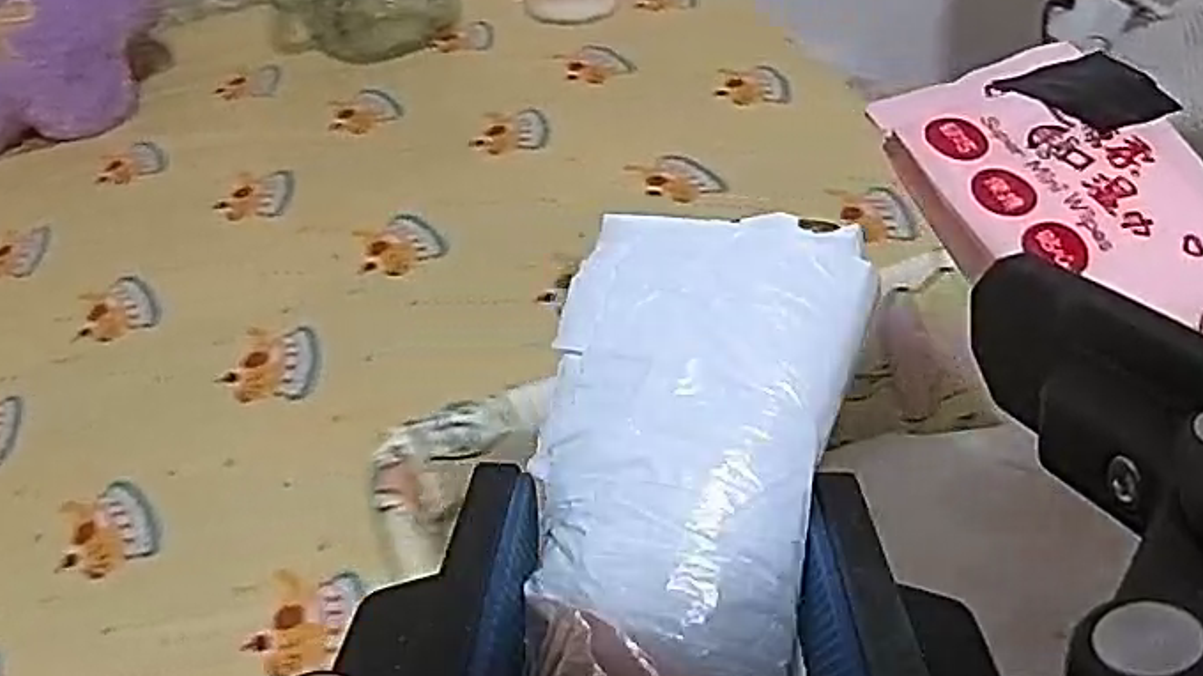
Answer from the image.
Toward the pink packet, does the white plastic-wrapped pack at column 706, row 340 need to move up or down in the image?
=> Up.
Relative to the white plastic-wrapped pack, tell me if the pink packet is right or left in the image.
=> Right.
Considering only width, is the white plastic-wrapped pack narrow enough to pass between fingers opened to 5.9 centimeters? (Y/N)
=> Y.
